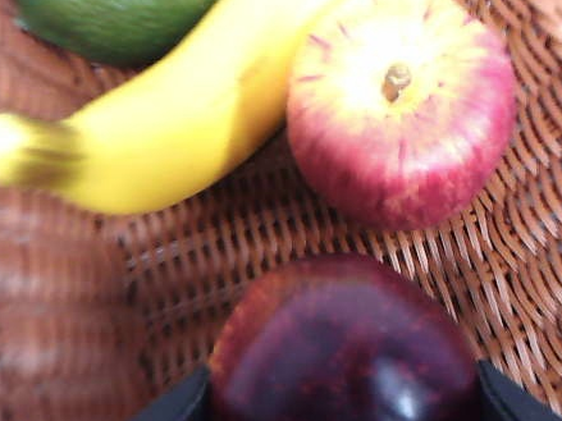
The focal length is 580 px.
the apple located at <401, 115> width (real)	0.06 metres
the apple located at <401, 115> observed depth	0.16 metres
